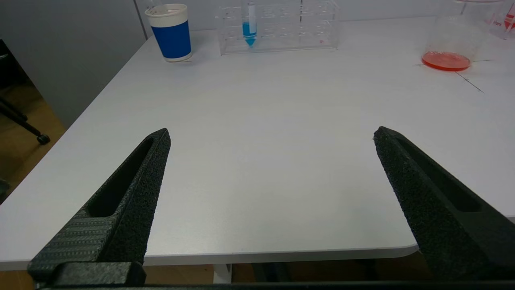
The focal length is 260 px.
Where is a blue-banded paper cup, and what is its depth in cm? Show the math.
Pixel: (169, 18)
Opposite edges: (154, 34), (188, 31)
Apparent span = sqrt((188 - 154)^2 + (34 - 31)^2) = 34 px
Actual span ≈ 6.5 cm
Depth = focal length * actual span / apparent span = 260 * 6.5 / 34 = 49.7 cm
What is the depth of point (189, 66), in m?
0.50
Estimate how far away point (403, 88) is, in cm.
38.6
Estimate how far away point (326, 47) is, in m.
0.52
